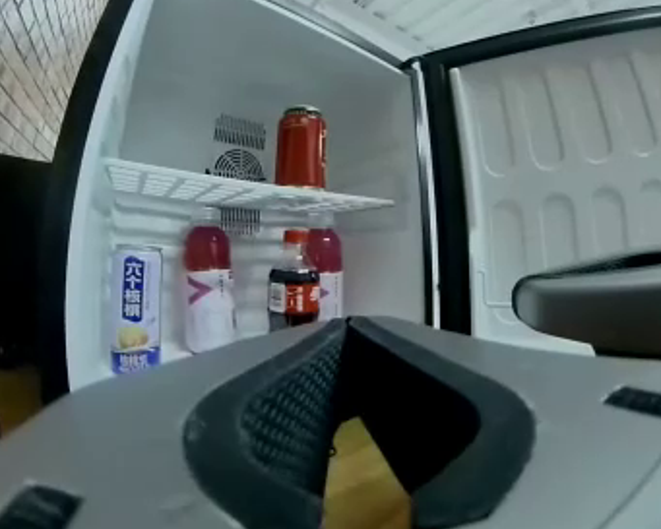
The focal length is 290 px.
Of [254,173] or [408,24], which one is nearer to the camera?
[254,173]

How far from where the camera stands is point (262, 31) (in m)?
0.263

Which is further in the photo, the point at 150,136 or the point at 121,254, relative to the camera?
the point at 150,136

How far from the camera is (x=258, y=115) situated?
441mm

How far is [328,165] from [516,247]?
0.345m

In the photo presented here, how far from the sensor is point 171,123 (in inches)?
14.13

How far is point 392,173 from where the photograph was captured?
41.3 cm

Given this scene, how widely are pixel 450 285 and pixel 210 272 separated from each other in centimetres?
29.7

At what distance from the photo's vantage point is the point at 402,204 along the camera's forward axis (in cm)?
40.4

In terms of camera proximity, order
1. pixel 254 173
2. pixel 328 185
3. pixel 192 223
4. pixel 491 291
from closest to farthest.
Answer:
pixel 491 291 → pixel 192 223 → pixel 254 173 → pixel 328 185

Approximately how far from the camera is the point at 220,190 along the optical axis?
0.989 ft

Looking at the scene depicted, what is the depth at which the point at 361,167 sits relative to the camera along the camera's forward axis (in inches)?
18.00

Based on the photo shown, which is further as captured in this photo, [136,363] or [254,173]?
[254,173]

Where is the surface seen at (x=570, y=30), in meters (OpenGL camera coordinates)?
(0.315, 0.270, -0.223)

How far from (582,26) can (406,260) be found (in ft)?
1.313

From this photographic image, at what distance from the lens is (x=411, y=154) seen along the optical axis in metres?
0.384

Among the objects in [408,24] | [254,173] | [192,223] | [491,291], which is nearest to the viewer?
[491,291]

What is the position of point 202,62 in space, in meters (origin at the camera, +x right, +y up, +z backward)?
(-0.181, 0.262, -0.313)

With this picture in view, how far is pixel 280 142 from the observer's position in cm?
34.1

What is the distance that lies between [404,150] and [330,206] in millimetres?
137

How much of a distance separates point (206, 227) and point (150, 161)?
12.4 centimetres

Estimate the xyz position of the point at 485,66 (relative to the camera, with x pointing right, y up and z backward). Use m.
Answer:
(0.215, 0.254, -0.302)

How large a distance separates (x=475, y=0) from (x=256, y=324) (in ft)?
8.712
